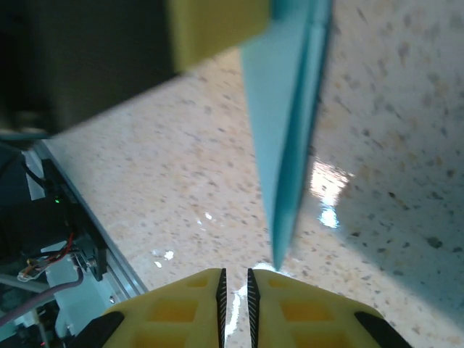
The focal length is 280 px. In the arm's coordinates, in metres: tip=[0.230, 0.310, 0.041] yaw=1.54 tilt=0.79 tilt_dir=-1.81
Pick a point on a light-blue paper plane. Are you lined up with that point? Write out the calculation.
Light-blue paper plane: pixel (283, 61)
Spot straight below the gripper: (298, 240)
Error right in the picture ≈ -0.009 m
Error up in the picture ≈ 0.070 m
Picture right, in the arm's axes = (cos(yaw), sin(yaw)) = (cos(1.54), sin(1.54)) = (0.031, 1.000)
Picture up, in the arm's axes = (-sin(yaw), cos(yaw)) = (-1.000, 0.031)
Move = error right · picture right + error up · picture up = -0.009 · (0.031, 1.000) + 0.070 · (-1.000, 0.031) = (-0.070, -0.007) m
Goal = tip + move = (0.230, 0.310) + (-0.070, -0.007) = (0.160, 0.303) m
Distance to move = √((-0.070)² + (-0.007)²) = 0.070 m
Lined up (within 0.02 m)? 0.070 ≥ 0.02, so no
